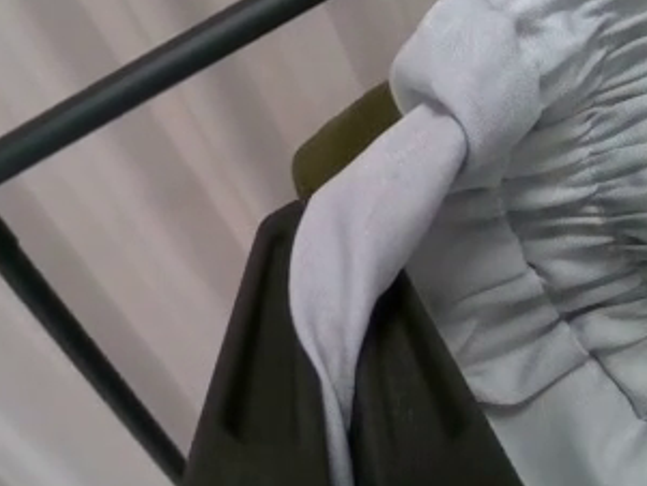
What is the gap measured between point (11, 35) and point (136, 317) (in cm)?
51.0

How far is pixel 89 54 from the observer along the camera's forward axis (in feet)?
3.244

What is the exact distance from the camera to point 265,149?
1.119 meters

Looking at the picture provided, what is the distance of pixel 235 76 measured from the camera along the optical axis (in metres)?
1.042

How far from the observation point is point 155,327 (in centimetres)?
122.4

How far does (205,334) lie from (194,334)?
0.022m

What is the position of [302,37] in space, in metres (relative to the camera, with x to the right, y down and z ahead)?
(-0.033, -0.305, 1.039)

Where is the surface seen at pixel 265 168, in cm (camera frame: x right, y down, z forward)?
(-9.6, -11.9, 113.4)

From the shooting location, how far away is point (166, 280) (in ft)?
3.881

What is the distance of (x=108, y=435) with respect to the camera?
1315 mm

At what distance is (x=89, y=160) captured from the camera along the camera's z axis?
3.415 feet

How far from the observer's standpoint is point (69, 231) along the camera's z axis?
3.581 ft

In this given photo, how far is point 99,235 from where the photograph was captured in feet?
3.642

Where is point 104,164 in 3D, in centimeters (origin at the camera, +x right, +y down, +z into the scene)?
(-34.1, -12.1, 105.5)
